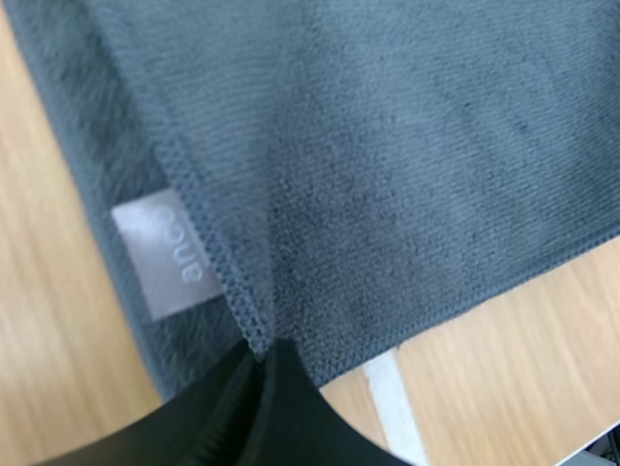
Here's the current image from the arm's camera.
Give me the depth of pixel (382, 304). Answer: 5.5 in.
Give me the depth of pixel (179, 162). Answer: 4.8 in.
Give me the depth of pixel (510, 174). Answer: 6.4 in.
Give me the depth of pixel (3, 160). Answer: 4.4 in.
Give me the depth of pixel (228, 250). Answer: 4.9 in.
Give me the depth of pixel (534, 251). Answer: 6.4 in.
